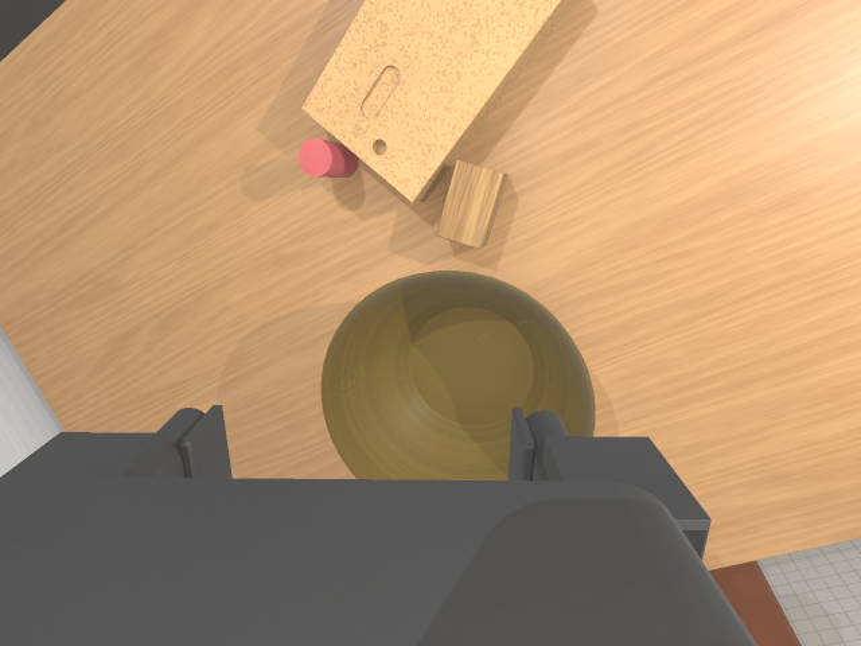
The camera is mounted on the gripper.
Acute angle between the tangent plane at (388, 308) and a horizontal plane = 63 deg
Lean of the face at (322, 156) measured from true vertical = 90 deg
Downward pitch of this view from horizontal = 70 deg
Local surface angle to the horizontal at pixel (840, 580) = 90 deg
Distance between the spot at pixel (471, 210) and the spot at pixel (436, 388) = 14.6cm
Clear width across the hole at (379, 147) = 1.0cm
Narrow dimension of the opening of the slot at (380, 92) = 1.4cm
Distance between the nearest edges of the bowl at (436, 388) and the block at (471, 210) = 2.3cm
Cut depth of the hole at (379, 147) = 0.7cm
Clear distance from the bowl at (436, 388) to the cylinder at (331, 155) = 9.1cm
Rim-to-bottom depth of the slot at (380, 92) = 0.3cm
